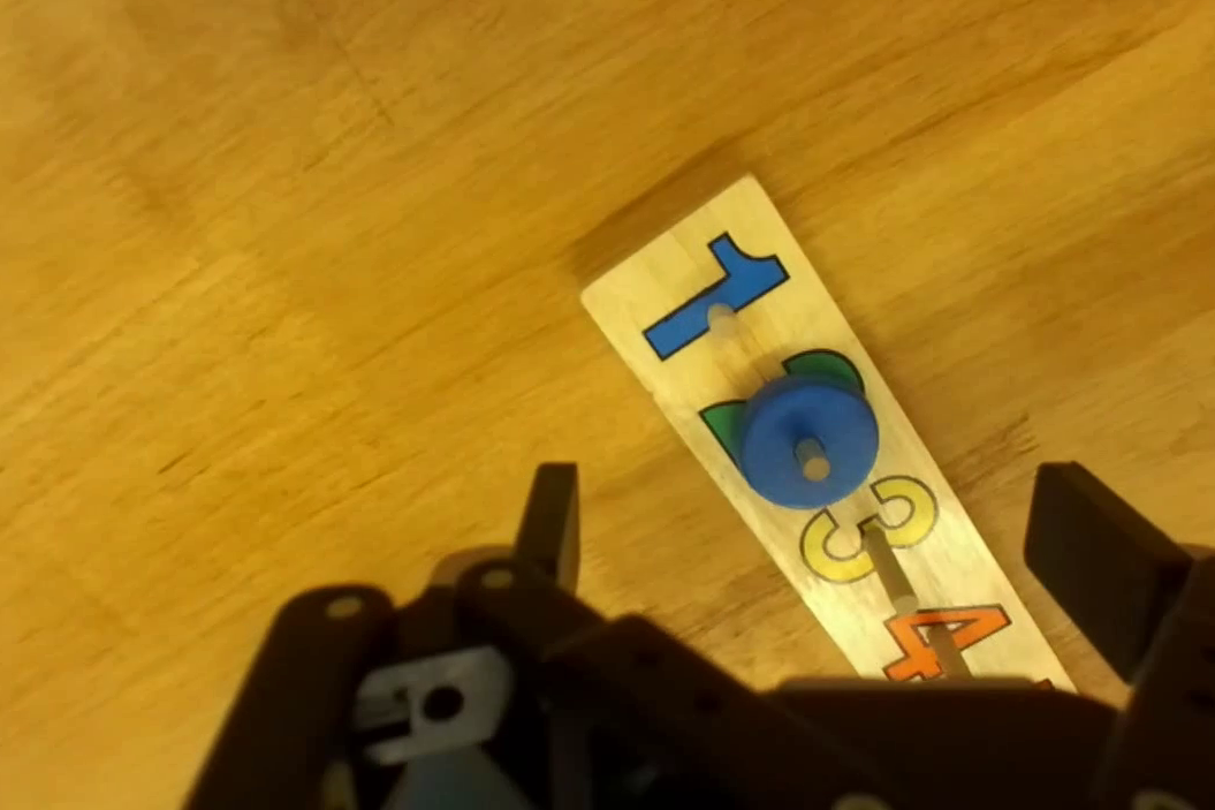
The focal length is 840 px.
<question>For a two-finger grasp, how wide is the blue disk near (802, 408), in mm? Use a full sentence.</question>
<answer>The true width of the blue disk near (802, 408) is 37 mm.</answer>
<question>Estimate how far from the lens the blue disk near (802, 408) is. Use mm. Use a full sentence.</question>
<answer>The distance from the camera to the blue disk near (802, 408) is 220 mm.</answer>
